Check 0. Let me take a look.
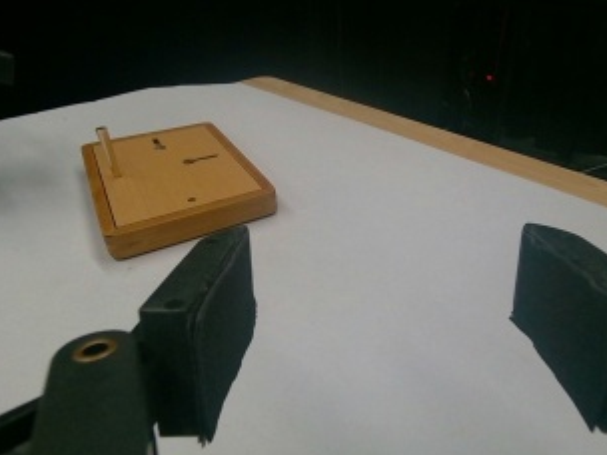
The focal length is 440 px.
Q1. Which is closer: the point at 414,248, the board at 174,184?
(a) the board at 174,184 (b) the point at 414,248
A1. (b)

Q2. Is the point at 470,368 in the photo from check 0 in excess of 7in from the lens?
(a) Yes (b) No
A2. (a)

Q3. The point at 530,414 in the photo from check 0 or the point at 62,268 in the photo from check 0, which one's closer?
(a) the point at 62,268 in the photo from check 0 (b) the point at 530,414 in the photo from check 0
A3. (b)

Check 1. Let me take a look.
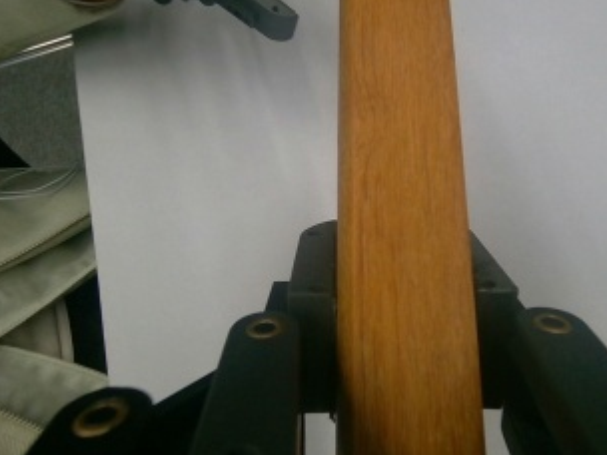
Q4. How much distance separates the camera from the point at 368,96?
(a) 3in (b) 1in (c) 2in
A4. (a)

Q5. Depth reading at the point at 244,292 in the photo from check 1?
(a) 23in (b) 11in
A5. (b)

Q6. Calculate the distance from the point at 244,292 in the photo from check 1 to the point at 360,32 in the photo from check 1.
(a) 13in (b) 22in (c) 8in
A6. (c)

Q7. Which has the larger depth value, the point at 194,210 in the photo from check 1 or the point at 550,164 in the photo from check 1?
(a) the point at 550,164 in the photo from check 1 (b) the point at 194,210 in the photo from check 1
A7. (b)

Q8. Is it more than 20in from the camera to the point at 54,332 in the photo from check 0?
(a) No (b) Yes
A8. (a)

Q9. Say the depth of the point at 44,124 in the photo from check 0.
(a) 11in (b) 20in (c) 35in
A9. (b)

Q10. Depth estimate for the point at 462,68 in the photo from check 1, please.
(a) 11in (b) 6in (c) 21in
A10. (a)

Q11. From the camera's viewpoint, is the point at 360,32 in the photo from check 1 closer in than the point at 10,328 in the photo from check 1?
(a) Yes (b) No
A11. (a)

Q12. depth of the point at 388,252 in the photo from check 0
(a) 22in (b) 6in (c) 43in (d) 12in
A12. (d)

